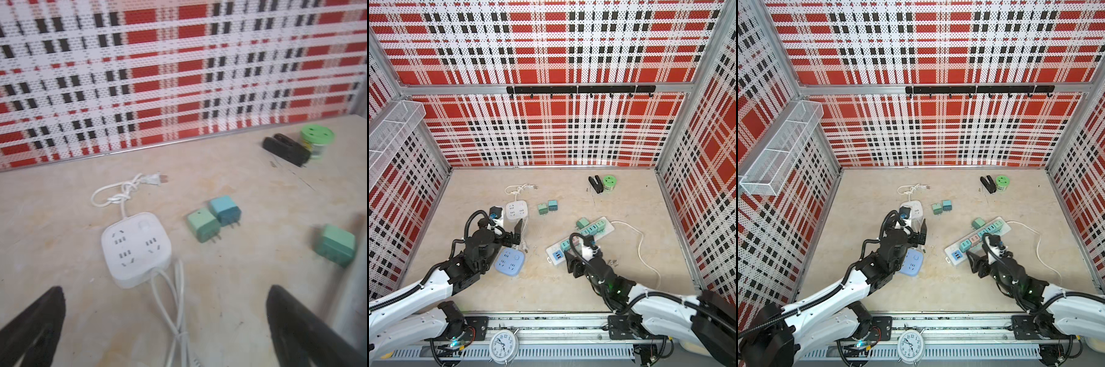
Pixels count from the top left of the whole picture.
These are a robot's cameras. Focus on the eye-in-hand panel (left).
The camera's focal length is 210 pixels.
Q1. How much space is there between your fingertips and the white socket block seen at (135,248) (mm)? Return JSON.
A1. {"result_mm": 228}

